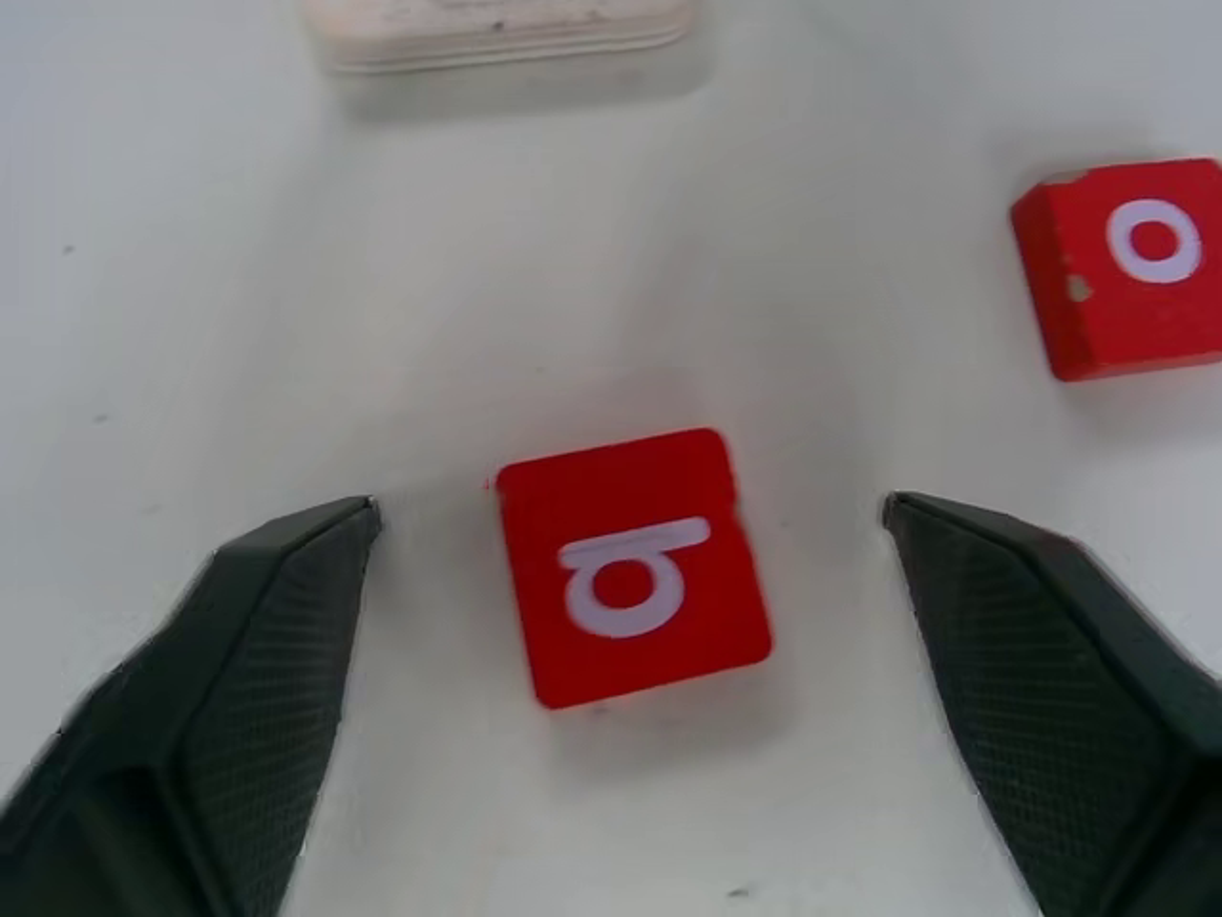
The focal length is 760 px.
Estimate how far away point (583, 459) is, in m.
0.097
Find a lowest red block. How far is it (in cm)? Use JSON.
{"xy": [1117, 239], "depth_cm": 10.7}
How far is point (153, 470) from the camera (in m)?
0.102
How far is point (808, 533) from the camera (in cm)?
10.4
